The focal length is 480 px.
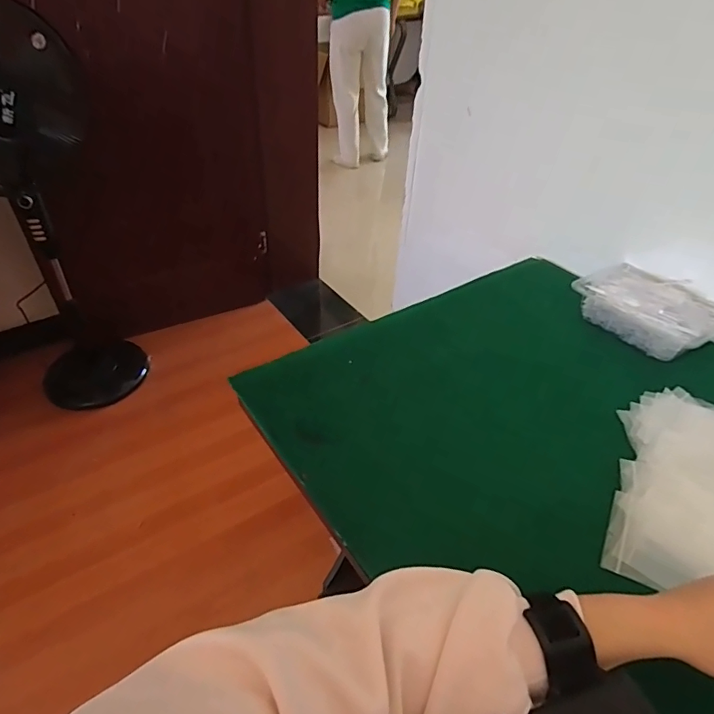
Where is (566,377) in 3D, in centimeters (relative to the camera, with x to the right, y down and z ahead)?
(26.5, 2.8, 64.6)

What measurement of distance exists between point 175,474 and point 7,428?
564 mm

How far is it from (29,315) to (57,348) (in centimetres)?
19.4

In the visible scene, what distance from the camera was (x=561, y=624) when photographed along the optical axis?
0.350 m

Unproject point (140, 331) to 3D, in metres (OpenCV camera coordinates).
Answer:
(-0.814, -0.092, 1.706)

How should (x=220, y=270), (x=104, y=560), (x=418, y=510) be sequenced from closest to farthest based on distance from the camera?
(x=418, y=510) < (x=104, y=560) < (x=220, y=270)

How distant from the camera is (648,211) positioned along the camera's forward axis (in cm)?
86.9

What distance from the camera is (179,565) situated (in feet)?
4.011

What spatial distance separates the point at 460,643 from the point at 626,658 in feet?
0.388

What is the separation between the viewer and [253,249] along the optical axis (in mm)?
1880

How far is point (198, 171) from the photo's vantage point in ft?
5.329

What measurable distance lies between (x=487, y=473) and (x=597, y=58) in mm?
684

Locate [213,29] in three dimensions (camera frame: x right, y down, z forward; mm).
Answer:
(-437, -979, 1431)

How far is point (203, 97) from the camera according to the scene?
151.1 cm

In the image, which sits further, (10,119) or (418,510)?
(10,119)

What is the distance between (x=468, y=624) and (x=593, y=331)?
50.6 centimetres

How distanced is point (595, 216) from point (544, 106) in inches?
8.19

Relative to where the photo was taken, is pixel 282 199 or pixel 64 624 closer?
pixel 64 624

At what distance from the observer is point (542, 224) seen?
93.1cm

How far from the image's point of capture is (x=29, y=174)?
3.669ft

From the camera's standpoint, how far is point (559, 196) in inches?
35.71

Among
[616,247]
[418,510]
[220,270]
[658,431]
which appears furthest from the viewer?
[220,270]

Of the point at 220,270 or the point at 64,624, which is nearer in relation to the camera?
the point at 64,624
